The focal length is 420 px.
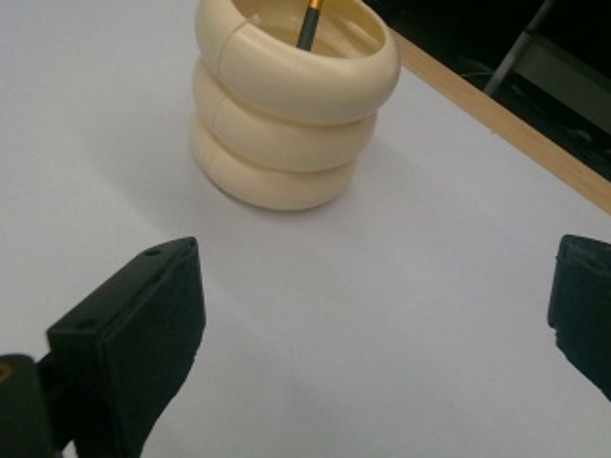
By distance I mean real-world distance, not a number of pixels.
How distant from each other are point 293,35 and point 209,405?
0.679ft

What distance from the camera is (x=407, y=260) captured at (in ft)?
0.836

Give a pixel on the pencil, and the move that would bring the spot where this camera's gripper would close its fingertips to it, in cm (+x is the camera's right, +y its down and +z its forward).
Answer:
[310, 23], offset (-1.6, -11.3, 10.3)

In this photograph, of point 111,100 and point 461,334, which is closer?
point 461,334

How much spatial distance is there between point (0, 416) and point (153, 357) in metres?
0.023

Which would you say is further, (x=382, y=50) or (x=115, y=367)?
(x=382, y=50)

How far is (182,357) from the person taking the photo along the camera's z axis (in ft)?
0.283

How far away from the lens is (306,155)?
0.677 feet

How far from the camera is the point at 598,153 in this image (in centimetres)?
174.9

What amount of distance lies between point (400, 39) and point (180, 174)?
35.0 cm

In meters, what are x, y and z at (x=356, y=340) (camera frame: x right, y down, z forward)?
(0.026, 0.058, 0.213)

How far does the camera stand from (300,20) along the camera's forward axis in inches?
9.61

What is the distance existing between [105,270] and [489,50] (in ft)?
6.667

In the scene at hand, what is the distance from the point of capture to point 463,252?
27.1 cm

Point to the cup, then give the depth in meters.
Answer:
[291,102], 0.184 meters

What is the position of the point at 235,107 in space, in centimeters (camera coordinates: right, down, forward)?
(-3.2, -5.7, 19.7)

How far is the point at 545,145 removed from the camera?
16.81 inches

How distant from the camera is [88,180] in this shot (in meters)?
0.231
